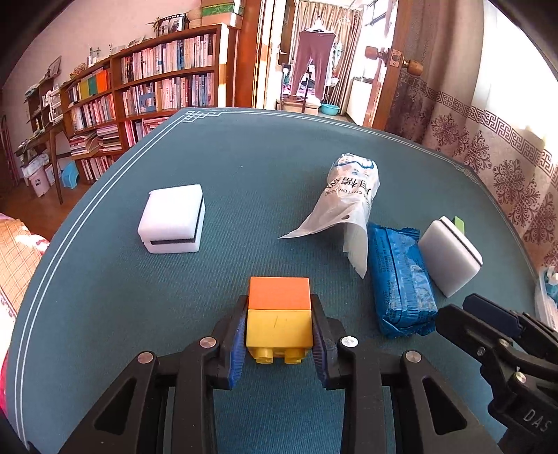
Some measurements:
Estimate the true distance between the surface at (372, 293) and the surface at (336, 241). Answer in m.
About 0.054 meters.

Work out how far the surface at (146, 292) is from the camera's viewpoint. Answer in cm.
About 12.8 centimeters.

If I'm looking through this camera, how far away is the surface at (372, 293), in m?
About 0.147 meters.

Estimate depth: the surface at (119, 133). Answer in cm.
About 103.7 centimeters.

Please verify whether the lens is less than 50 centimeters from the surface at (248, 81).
No.

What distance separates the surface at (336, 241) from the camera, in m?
About 0.176 meters.

